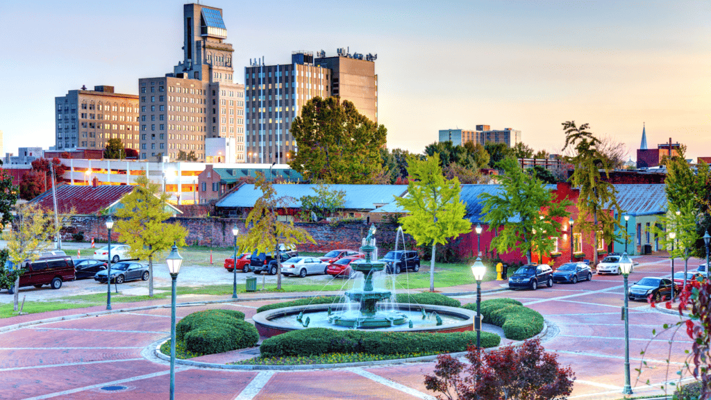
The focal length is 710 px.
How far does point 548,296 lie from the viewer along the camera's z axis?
3831 cm

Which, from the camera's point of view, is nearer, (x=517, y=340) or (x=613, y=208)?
(x=517, y=340)

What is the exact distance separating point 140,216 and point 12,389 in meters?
18.9

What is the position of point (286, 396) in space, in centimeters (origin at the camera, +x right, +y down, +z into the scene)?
(-176, 498, 1792)

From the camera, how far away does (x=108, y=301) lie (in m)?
32.3

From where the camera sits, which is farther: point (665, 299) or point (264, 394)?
point (665, 299)

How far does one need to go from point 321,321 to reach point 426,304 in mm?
5224

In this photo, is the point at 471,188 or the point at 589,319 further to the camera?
the point at 471,188

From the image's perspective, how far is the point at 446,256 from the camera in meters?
54.7

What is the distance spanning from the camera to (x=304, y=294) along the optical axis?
37281mm

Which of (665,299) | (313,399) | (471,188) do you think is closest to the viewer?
(313,399)

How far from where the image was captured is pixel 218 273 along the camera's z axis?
48.1 metres

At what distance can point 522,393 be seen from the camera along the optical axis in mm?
13297

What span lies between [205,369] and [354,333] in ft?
15.9

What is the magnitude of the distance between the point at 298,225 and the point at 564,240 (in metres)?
22.2

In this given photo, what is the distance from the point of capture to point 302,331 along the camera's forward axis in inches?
902

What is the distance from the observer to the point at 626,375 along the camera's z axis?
18109 millimetres

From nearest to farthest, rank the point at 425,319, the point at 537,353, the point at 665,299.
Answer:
the point at 537,353 → the point at 425,319 → the point at 665,299

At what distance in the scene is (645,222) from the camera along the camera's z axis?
6700cm

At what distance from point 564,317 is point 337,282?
16766 millimetres

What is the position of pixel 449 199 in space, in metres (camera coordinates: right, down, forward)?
(5.47, -0.02, 41.03)

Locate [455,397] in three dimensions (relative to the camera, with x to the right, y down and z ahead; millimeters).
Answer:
(2545, 5011, 17891)

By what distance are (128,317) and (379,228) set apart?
29.8 meters
